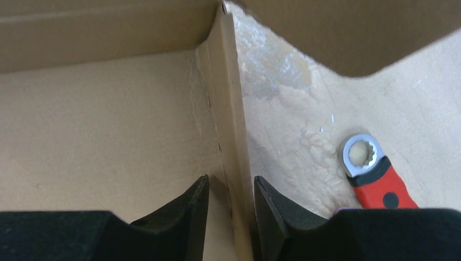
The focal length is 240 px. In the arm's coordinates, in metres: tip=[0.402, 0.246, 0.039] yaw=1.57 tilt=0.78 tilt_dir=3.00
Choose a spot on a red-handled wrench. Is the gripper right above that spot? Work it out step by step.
Red-handled wrench: pixel (375, 180)
Spot straight below the gripper: (231, 175)
Offset right in the image ≈ 0.108 m
Offset up in the image ≈ -0.010 m
Image right, in the arm's axes = (cos(yaw), sin(yaw)) = (cos(1.57), sin(1.57)) = (0.001, 1.000)
Image up, in the arm's axes = (-sin(yaw), cos(yaw)) = (-1.000, 0.001)
Move = offset right * image right + offset up * image up = 0.108 * (0.001, 1.000) + (-0.010) * (-1.000, 0.001) = (0.010, 0.108) m
New position = tip + move = (0.402, 0.246) + (0.010, 0.108) = (0.412, 0.354) m
Distance to move = sqrt(0.010^2 + 0.108^2) = 0.108 m
Lined up (within 0.02 m)? 0.108 >= 0.02, so no
